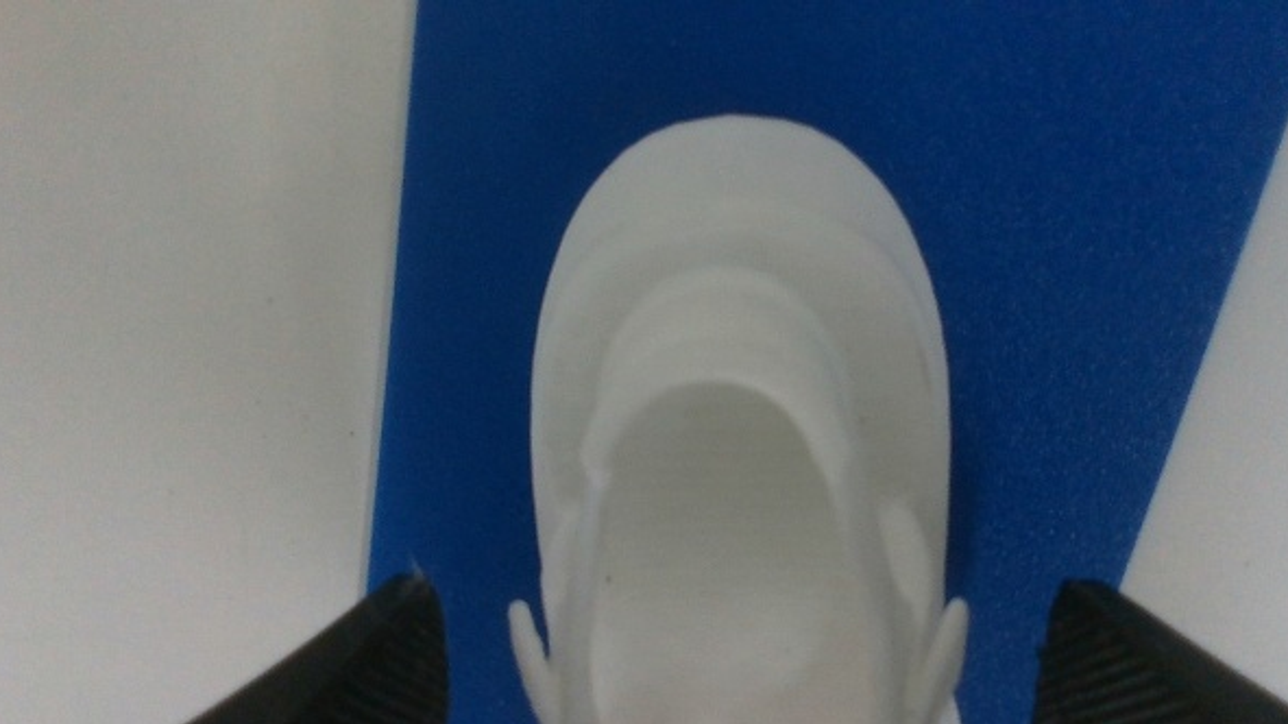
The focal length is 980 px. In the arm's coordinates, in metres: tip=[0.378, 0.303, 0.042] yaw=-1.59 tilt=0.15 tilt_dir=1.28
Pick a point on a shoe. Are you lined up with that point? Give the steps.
Shoe: pixel (739, 421)
Where the gripper would land: (759, 541)
Gap right in the image ~ -0.003 m
Gap up in the image ~ 0.019 m
Image right, in the arm's axes = (cos(yaw), sin(yaw)) = (cos(-1.59), sin(-1.59)) = (-0.019, -1.000)
Image up, in the arm's axes = (-sin(yaw), cos(yaw)) = (1.000, -0.019)
Move = gap right * image right + gap up * image up = -0.003 * (-0.019, -1.000) + 0.019 * (1.000, -0.019) = (0.019, 0.003) m
New position = tip + move = (0.378, 0.303) + (0.019, 0.003) = (0.397, 0.306) m
Length of the move = sqrt(0.019**2 + 0.003**2) = 0.019 m
Lined up (within 0.02 m)? 0.019 < 0.02, so yes
